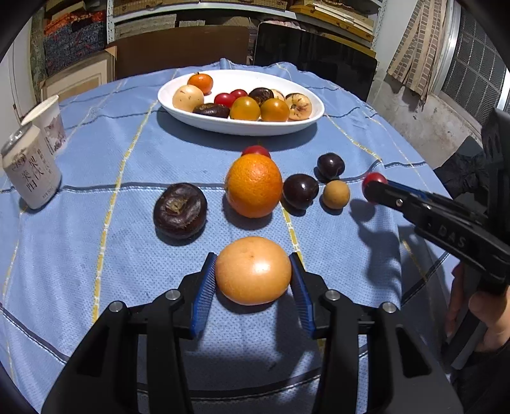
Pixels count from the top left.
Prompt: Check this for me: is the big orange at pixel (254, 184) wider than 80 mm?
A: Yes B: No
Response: B: No

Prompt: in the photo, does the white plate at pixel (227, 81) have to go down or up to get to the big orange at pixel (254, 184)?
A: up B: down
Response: B: down

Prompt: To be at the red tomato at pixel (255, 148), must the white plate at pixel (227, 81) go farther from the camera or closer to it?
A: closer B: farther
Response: A: closer

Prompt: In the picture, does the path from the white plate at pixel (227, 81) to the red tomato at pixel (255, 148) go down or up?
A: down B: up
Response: A: down

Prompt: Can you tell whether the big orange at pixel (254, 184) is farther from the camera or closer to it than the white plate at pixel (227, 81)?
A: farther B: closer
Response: B: closer

